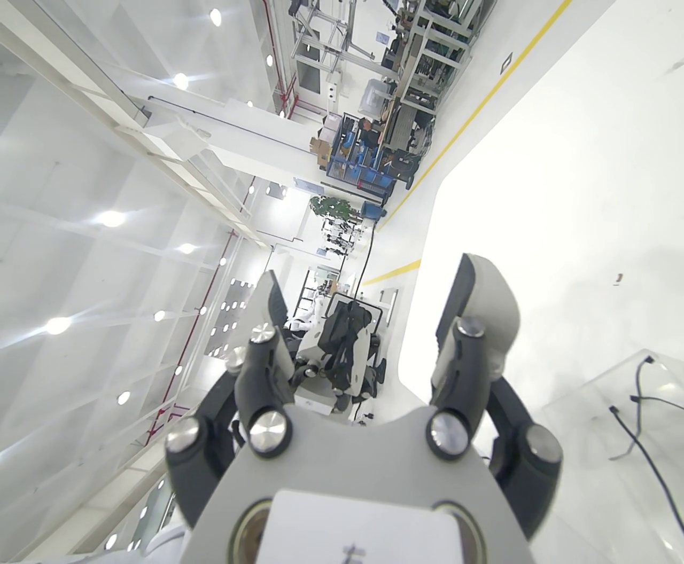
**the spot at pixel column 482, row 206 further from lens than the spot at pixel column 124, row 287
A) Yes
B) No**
B

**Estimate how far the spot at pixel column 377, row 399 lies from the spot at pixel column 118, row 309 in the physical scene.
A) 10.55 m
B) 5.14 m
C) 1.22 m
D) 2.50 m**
B

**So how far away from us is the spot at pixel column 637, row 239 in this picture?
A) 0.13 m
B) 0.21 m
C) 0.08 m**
B

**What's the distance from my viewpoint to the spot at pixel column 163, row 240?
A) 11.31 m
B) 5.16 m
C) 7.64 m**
B

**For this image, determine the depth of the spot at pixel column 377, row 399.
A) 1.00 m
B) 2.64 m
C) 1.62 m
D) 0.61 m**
B

